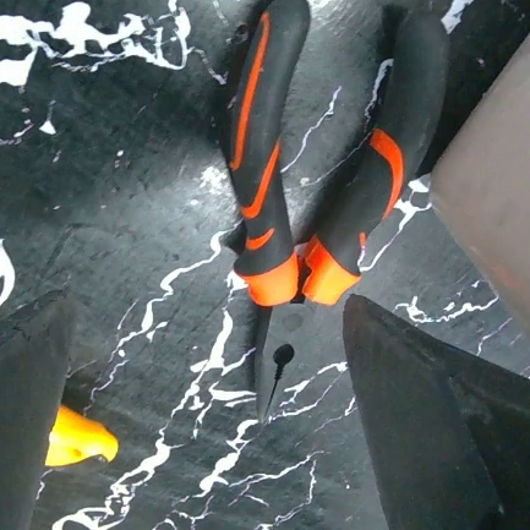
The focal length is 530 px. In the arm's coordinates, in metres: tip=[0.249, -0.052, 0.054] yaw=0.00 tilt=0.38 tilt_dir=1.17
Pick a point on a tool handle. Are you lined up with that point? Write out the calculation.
Tool handle: pixel (413, 100)
Spot straight below the gripper: (190, 237)
Gap right in the image ~ 0.063 m
Gap up in the image ~ 0.050 m
Image right, in the arm's axes = (cos(yaw), sin(yaw)) = (cos(0.00), sin(0.00)) = (1.000, 0.000)
Image up, in the arm's axes = (-sin(yaw), cos(yaw)) = (0.000, 1.000)
Move = gap right * image right + gap up * image up = 0.063 * (1.000, 0.000) + 0.050 * (0.000, 1.000) = (0.063, 0.050) m
Goal = tip + move = (0.249, -0.052) + (0.063, 0.050) = (0.312, -0.002) m
Distance to move = sqrt(0.063**2 + 0.050**2) = 0.080 m
Lined up (within 0.02 m)? 0.080 >= 0.02, so no
